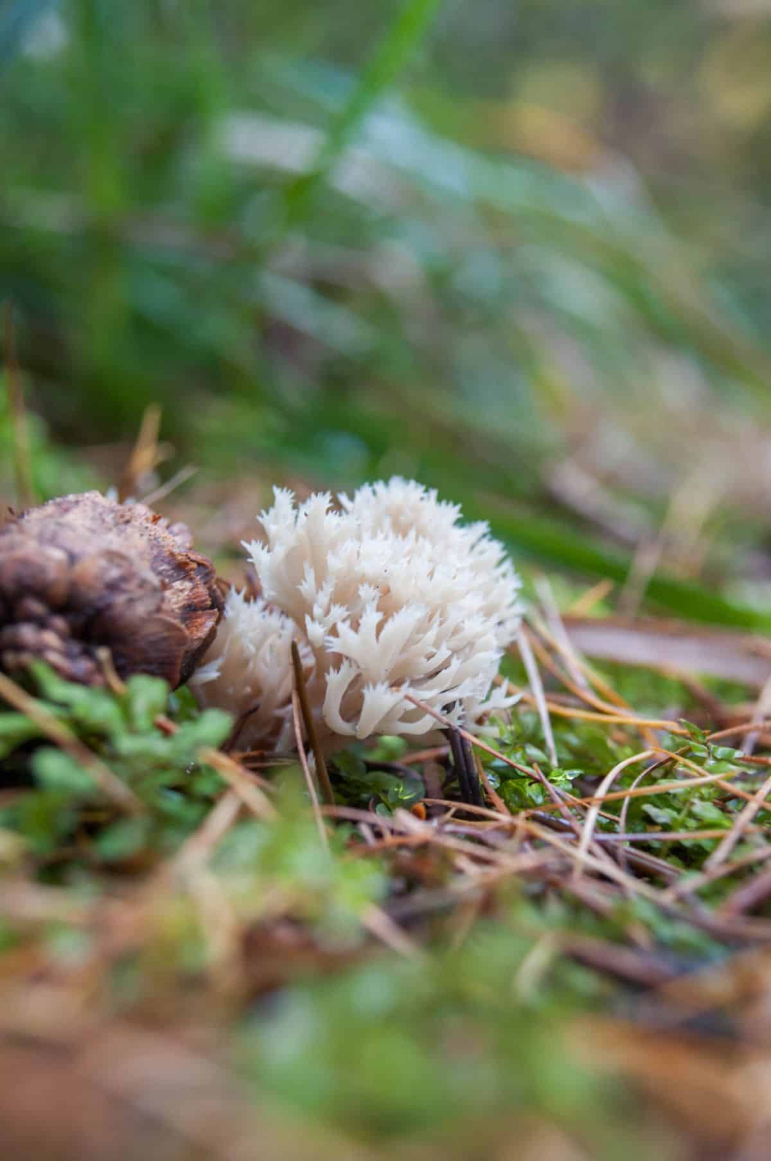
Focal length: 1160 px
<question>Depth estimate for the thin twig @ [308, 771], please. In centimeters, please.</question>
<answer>Its depth is about 17.9 centimetres.</answer>
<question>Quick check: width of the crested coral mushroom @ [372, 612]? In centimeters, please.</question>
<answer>About 4.8 centimetres.</answer>
